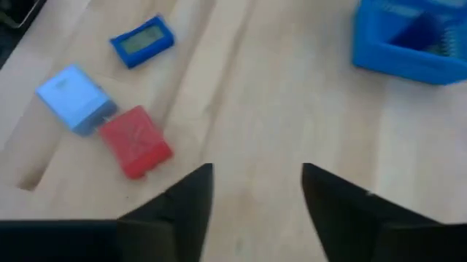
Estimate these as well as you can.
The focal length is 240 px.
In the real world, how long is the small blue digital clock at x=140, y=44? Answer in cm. It's about 6.2 centimeters long.
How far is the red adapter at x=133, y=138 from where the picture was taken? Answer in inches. 8.6 inches or so.
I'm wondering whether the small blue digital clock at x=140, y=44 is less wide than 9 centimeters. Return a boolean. true
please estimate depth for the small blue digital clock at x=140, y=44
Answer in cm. The depth is 26.3 centimeters.
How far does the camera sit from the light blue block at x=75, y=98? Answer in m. 0.221 meters.
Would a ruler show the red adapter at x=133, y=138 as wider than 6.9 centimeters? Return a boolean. false
